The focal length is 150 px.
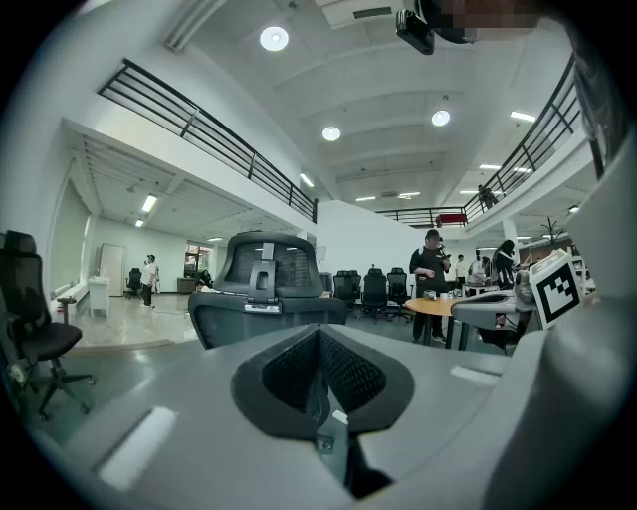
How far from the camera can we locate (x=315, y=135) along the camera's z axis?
14.221 feet

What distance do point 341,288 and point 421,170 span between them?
20.247ft

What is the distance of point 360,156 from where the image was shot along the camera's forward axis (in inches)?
204.09

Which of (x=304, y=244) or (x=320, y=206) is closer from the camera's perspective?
(x=304, y=244)

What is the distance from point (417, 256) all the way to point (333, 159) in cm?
523.4

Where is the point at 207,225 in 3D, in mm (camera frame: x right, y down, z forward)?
(-3601, -837, 4197)

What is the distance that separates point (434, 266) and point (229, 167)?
342.7cm

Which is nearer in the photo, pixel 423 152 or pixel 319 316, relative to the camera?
pixel 319 316

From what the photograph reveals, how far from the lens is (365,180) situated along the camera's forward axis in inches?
261.58

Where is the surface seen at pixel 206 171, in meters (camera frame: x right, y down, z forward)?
(-1.586, -1.130, 1.690)

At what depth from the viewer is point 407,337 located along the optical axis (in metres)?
2.19

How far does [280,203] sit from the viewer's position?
3.26 metres

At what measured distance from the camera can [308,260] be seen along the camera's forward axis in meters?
0.46

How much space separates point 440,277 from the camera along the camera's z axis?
5.620 feet

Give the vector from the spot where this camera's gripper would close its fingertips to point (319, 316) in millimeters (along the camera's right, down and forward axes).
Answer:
(-3, 134, 301)

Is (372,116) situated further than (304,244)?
Yes

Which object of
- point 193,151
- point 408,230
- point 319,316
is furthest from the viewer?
point 408,230

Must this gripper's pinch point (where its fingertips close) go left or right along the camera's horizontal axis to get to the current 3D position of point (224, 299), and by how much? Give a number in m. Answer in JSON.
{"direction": "left", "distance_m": 0.268}

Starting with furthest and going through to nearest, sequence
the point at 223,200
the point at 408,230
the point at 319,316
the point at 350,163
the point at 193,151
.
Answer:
1. the point at 350,163
2. the point at 408,230
3. the point at 223,200
4. the point at 193,151
5. the point at 319,316

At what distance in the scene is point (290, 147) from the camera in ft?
12.64

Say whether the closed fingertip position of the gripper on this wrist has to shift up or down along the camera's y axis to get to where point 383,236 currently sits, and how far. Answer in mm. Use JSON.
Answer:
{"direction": "up", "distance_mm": 475}

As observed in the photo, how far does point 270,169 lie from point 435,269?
3.84 metres

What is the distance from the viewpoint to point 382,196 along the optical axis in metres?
7.52

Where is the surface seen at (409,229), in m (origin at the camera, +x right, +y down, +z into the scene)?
(2.557, -0.612, 3.816)

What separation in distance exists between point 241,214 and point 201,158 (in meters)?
1.93

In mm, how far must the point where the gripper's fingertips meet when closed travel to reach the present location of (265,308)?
298

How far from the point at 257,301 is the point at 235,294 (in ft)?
0.28
